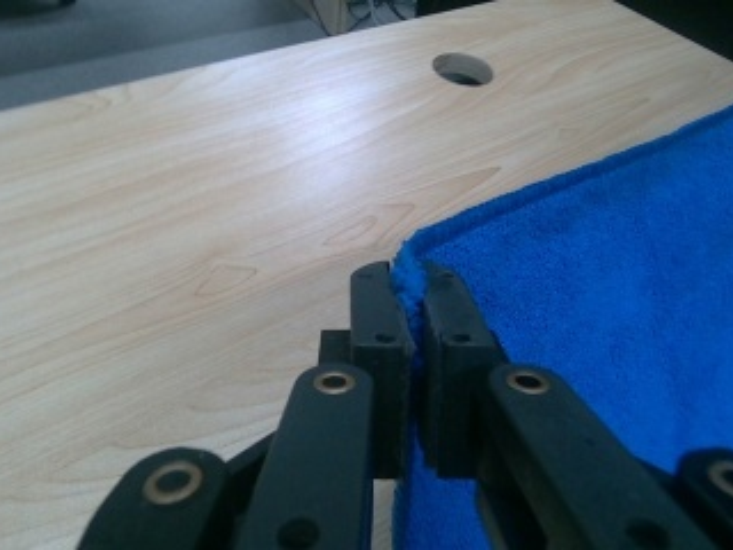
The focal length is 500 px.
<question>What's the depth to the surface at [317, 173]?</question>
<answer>11.6 inches</answer>
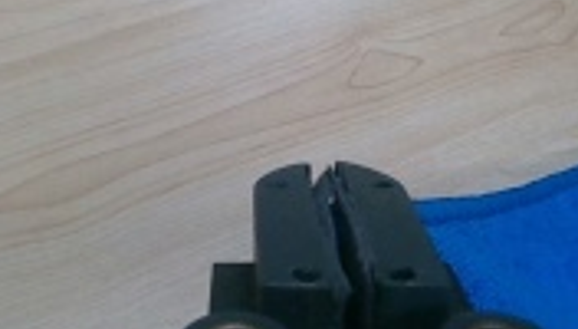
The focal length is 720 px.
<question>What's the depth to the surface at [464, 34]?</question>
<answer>10.7 inches</answer>
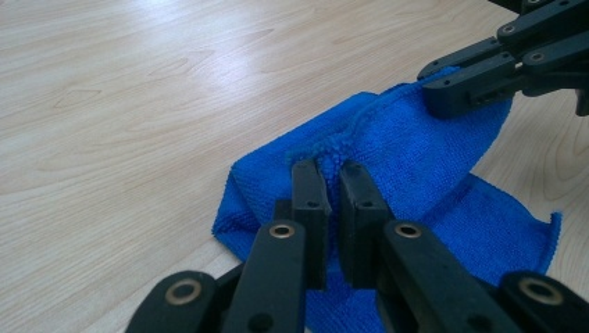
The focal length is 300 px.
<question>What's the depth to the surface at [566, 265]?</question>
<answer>7.1 inches</answer>
